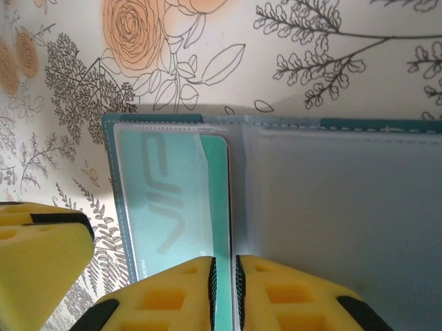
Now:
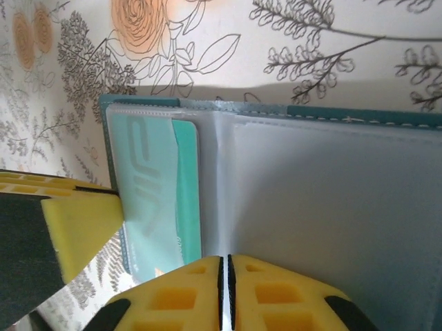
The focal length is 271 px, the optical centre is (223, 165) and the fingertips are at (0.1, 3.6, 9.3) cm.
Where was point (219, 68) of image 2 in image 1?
[226, 78]
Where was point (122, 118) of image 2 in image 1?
[135, 136]
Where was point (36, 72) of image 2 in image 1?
[22, 97]
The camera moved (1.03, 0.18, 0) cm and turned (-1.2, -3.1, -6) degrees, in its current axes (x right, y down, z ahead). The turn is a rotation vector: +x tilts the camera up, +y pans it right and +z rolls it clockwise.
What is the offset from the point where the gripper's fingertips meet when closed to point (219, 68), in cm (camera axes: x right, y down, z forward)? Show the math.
Same point in image 1: (226, 78)
Lens distortion: small
Without the rotation = (226, 78) rotated by (1.2, 3.1, 6) degrees = (250, 73)
Shift in x = 250 - 219 = 31 px
Pixels from centre = 250 - 223 = 27 px
Depth = (focal length * move right - pixels from centre * move ahead) / shift = (271 * 1.03 - 27 * 0) / 31 = (279.13 - 0) / 31 = 279.13 / 31 = 9.0 cm
Right of the camera = (x - centre x) * depth / focal length = (219 - 223) * 9.0 / 271 = -0.1 cm
Down from the camera = (y - centre y) * depth / focal length = (68 - 165) * 9.0 / 271 = -3.2 cm
Offset = (right, down, depth) - fingertips = (-0.1, -3.2, 9.0) - (0.1, 3.6, 9.3) = (-0.2, -6.8, -0.3) cm
Is that point where the fingertips would close? no
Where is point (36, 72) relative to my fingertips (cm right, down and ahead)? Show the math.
Same point in image 1: (22, 97)
Lens distortion: small
Without the rotation = (22, 97) rotated by (1.2, 3.1, 6) degrees = (51, 74)
Shift in x = 51 - 36 = 15 px
Pixels from centre = 51 - 223 = -172 px
Depth = (focal length * move right - pixels from centre * move ahead) / shift = (271 * 1.03 - (-172) * 0) / 15 = (279.13 - 0) / 15 = 279.13 / 15 = 18.6 cm
Right of the camera: about -13.0 cm
Down from the camera: about -6.5 cm
Offset = (right, down, depth) - fingertips = (-13.0, -6.5, 18.6) - (0.1, 3.6, 9.3) = (-13.1, -10.1, 9.3) cm
Is that point where the fingertips would close? no
